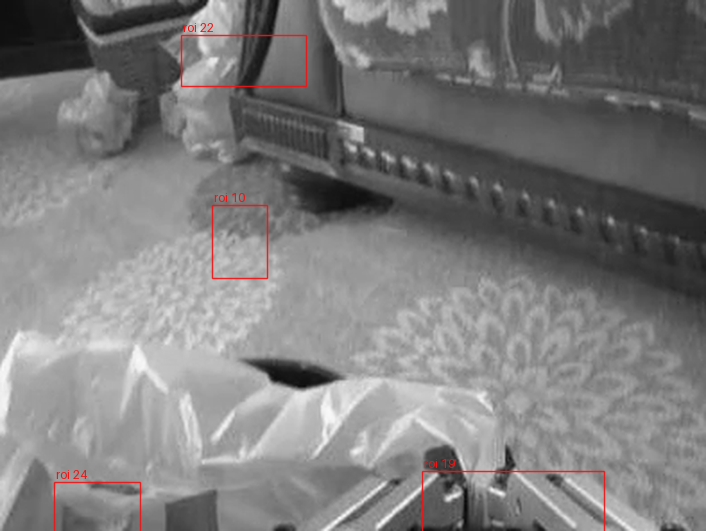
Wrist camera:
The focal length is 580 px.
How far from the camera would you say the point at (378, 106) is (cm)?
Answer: 90cm
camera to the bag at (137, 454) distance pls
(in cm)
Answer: 28cm
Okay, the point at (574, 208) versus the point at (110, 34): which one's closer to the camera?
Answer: The point at (574, 208)
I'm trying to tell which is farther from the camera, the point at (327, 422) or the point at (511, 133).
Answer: The point at (511, 133)
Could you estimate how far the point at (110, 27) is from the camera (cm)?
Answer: 143cm
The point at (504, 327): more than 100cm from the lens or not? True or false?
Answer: False
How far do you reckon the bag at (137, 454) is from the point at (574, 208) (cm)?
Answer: 60cm
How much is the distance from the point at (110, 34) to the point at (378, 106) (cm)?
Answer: 82cm
